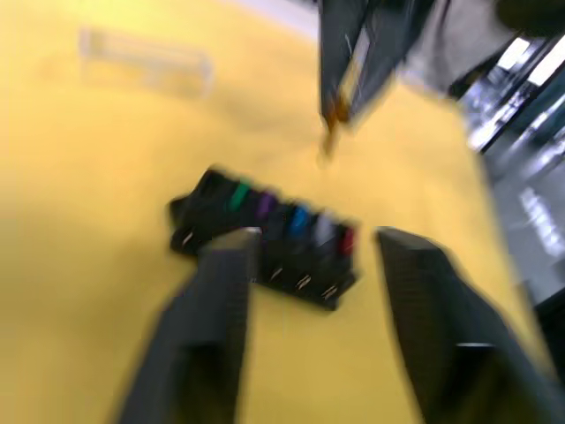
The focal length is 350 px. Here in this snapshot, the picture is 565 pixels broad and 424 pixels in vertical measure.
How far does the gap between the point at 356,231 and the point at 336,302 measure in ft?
0.13

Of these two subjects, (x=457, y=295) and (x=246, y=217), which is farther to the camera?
(x=246, y=217)

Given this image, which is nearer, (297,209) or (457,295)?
(457,295)

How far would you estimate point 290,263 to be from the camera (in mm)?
170

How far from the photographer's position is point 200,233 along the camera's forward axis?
168mm

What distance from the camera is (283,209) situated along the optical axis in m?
0.18

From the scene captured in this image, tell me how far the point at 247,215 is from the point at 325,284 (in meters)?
0.05

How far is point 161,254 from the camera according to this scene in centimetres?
17.4

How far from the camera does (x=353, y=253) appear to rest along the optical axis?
181 mm

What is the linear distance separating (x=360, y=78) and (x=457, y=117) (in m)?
0.45

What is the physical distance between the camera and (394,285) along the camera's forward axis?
87mm

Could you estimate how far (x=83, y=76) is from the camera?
24.2 cm

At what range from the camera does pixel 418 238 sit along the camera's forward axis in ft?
0.28

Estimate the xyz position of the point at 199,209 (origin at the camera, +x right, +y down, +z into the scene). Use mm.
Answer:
(-39, 0, 165)

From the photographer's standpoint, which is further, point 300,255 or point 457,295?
point 300,255

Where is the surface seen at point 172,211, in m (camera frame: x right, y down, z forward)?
(-0.058, 0.001, 0.184)

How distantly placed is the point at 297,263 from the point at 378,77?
9.7cm

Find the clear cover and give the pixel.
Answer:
(146,64)
